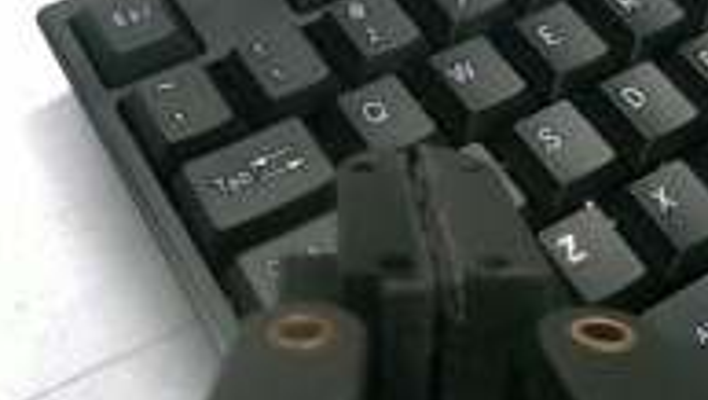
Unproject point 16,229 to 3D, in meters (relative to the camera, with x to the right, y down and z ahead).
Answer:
(-0.061, 0.005, 0.143)

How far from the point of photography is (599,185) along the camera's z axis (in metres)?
0.134

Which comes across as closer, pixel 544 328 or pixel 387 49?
pixel 544 328

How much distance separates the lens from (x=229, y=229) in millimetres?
123

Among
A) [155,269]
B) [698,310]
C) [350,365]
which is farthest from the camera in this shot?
[155,269]

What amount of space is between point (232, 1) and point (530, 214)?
6.9 cm

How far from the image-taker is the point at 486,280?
7.6 cm

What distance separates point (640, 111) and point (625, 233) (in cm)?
2.3

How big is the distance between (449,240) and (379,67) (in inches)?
2.68

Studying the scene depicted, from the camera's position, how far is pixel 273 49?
14.3cm

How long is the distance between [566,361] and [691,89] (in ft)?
0.313

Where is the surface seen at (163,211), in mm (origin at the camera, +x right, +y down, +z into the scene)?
(-30, 2, 128)

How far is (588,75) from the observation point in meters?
0.147

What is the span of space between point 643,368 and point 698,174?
3.20 inches

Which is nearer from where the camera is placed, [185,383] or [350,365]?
[350,365]

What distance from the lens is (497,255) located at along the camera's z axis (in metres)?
0.079

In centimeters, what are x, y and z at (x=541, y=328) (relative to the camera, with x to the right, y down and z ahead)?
(1.8, 1.2, 7.4)

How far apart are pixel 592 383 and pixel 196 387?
80mm

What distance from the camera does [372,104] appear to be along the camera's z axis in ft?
0.450

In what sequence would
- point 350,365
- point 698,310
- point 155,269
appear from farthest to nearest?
point 155,269
point 698,310
point 350,365

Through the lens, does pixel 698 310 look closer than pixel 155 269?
Yes

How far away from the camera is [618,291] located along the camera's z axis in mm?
121

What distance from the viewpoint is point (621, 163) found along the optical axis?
13.6cm
